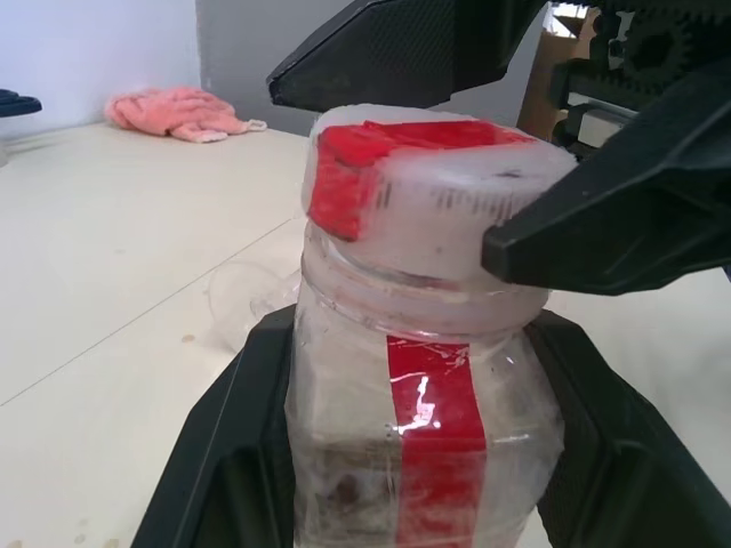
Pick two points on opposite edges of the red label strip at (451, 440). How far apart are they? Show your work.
Physical size ≈ 1.1 cm
Edge pixels: (404, 443), (485, 438)
Size in the image = sqrt((485 - 404)^2 + (443 - 438)^2) = 81 px
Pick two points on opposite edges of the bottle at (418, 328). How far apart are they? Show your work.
Physical size ≈ 3.6 cm
Edge pixels: (296, 324), (522, 333)
Size in the image = sqrt((522 - 296)^2 + (333 - 324)^2) = 226 px
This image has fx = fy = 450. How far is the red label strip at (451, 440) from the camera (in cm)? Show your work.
Depth = focal length * physical size / size in the image = 450 * 1.1 / 81 = 6.1 cm
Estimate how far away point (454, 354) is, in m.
0.06
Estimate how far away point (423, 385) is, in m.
0.06
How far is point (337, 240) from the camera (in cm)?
6.0
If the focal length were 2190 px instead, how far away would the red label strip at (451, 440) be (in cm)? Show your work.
Depth = focal length * physical size / size in the image = 2190 * 1.1 / 81 = 29.7 cm
